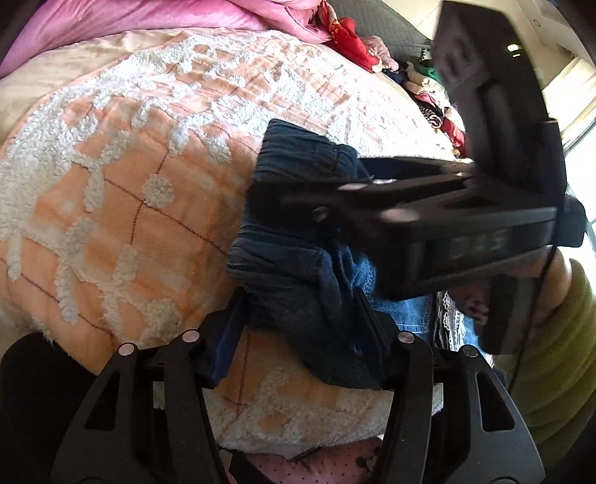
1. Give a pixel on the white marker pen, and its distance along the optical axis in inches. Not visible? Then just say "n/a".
n/a
